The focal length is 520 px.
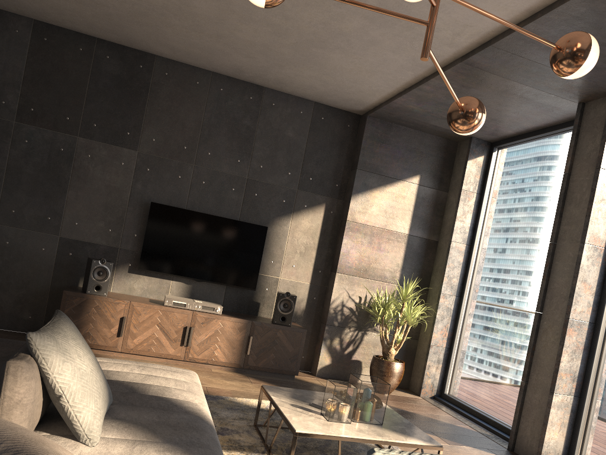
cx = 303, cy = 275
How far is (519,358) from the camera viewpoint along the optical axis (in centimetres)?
496

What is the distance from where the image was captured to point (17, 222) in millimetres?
5176

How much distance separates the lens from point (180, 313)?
5.16 m

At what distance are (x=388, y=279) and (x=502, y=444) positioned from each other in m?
2.22

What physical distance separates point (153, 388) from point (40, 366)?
3.15 feet

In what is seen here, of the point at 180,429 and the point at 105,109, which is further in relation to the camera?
the point at 105,109

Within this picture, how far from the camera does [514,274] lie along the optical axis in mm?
5250

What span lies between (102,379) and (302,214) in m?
3.97

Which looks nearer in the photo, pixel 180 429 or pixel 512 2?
pixel 180 429

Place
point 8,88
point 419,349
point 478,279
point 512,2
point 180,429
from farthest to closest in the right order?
point 419,349 > point 478,279 > point 8,88 > point 512,2 > point 180,429

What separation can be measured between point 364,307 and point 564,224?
223 cm

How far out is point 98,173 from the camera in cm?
535

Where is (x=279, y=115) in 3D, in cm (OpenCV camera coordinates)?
(-27, -178, 581)

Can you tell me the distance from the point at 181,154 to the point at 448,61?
9.31 ft

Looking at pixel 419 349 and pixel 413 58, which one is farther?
pixel 419 349

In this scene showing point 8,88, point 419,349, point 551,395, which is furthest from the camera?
point 419,349

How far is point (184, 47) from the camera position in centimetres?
507

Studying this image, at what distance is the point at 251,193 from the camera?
19.0ft

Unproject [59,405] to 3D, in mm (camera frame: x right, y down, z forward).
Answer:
(-932, 497, 2000)

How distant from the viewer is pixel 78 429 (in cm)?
201

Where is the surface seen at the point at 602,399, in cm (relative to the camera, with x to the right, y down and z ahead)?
(231, 96, 403)

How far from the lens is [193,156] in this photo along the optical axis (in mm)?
5593

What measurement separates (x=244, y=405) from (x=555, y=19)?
11.3 ft
